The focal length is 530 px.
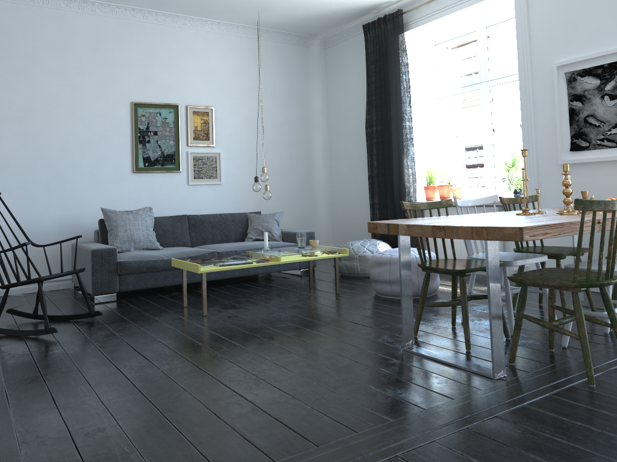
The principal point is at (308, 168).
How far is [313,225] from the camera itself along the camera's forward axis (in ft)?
24.0

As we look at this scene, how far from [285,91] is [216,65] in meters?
1.03

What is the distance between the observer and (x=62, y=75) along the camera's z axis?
5687mm

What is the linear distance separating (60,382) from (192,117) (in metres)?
4.18

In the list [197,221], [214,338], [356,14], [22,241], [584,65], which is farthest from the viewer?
[356,14]

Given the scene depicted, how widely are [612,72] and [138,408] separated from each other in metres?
4.16

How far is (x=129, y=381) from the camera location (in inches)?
103

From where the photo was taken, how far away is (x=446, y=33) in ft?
20.7

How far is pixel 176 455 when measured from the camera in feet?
6.01

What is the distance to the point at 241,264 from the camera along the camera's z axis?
419 centimetres

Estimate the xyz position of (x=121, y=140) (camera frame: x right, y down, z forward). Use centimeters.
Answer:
(-211, -31, 598)

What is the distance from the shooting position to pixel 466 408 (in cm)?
212

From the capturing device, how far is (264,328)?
3547 mm

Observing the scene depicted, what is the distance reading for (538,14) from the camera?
481cm

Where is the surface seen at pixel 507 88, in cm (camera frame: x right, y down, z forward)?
(212, -85, 565)

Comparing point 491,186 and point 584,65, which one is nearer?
point 584,65

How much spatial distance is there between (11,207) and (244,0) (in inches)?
129

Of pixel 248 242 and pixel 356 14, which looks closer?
pixel 248 242

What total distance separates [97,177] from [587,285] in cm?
496

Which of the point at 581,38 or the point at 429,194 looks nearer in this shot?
the point at 581,38

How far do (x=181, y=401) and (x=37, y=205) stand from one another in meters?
3.92

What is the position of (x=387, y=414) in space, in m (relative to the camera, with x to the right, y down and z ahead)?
(0.31, 0.98, 2.11)

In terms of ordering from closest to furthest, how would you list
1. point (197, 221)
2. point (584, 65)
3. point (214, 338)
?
point (214, 338), point (584, 65), point (197, 221)
